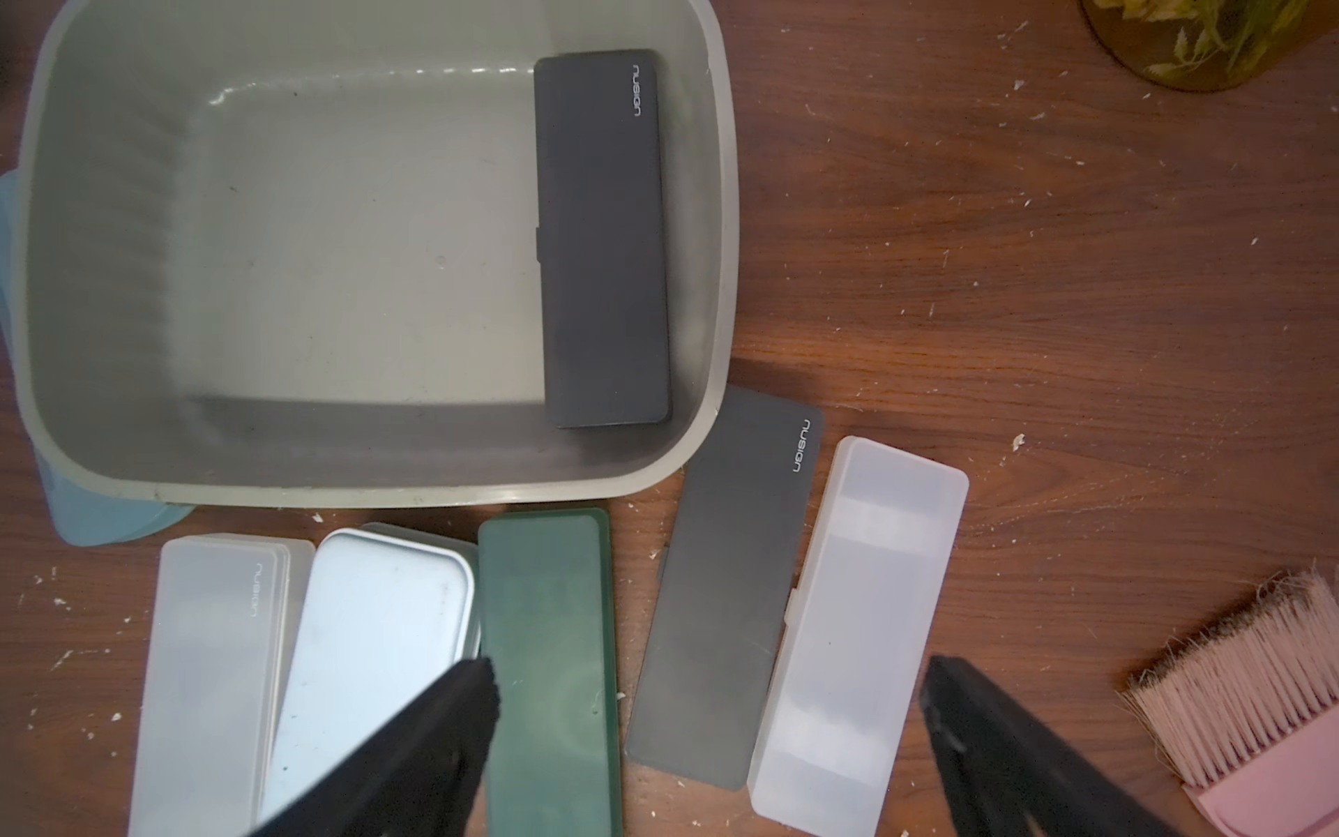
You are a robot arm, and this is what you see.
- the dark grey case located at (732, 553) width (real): 2.7 inches
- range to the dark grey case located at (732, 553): 10.1 inches
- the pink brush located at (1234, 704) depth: 10.2 inches
